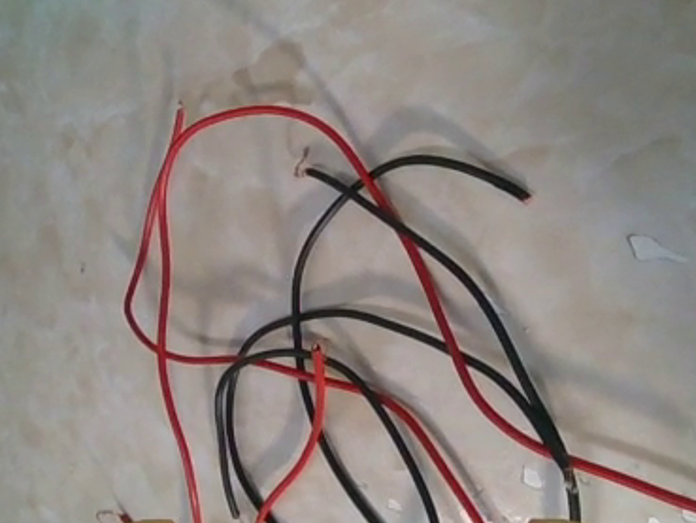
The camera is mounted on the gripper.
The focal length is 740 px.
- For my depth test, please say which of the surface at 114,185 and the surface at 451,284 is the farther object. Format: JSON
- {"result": "surface at 114,185"}
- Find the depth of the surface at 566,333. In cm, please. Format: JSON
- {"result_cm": 22.0}
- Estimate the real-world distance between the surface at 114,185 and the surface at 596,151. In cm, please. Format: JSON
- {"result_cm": 23.8}
